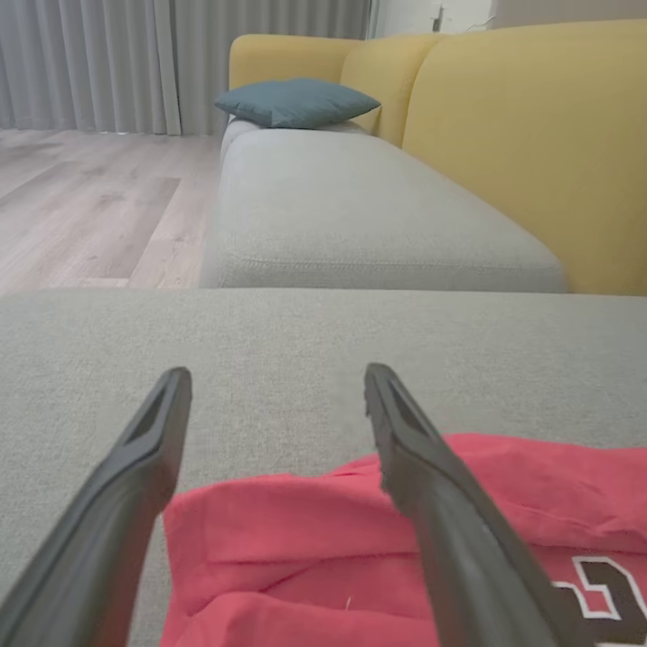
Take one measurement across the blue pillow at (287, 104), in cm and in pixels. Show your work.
Actual size ≈ 65.1 cm
Edges: (214, 104), (380, 104)
Apparent size = 380 − 214 = 166 px
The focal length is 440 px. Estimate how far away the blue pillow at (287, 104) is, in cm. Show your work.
Distance = focal length × actual size / apparent size = 440 × 65.1 / 166 = 172.6 cm
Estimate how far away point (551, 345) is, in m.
0.367
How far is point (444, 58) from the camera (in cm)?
124.0
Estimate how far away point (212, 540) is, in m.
0.183
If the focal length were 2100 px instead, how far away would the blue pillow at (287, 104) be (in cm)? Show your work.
Distance = focal length × actual size / apparent size = 2100 × 65.1 / 166 = 823.6 cm
